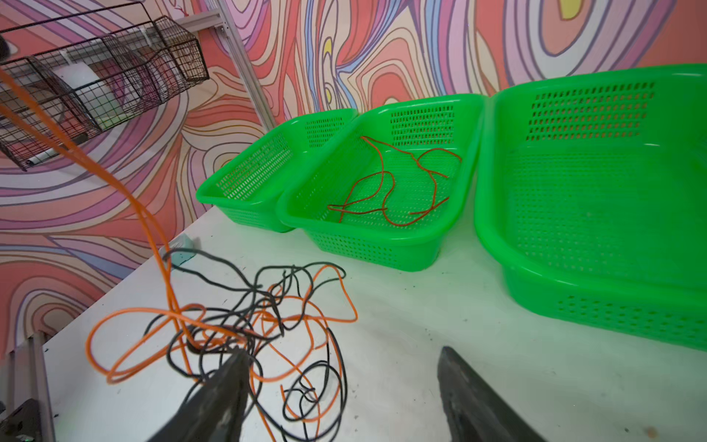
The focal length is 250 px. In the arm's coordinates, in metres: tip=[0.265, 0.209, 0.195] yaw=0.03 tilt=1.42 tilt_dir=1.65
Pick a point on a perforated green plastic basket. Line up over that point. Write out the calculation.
Perforated green plastic basket: at (590, 214)
Where the gripper would land: below the image
Offset right in the image: about 0.279 m
Offset up in the image: about 0.201 m
Image right, in the arm's axes = (cos(yaw), sin(yaw)) = (cos(0.03), sin(0.03)) = (1.000, 0.030)
Image up, in the arm's axes = (-sin(yaw), cos(yaw)) = (-0.030, 1.000)
Move = offset right * image right + offset up * image up = 0.279 * (1.000, 0.030) + 0.201 * (-0.030, 1.000) = (0.273, 0.209) m
Goal = tip + move = (0.265, 0.209) + (0.273, 0.209) = (0.538, 0.418) m
Length of the move = sqrt(0.273^2 + 0.209^2) = 0.344 m
Lined up before moving (within 0.02 m)? 0.344 >= 0.02, so no
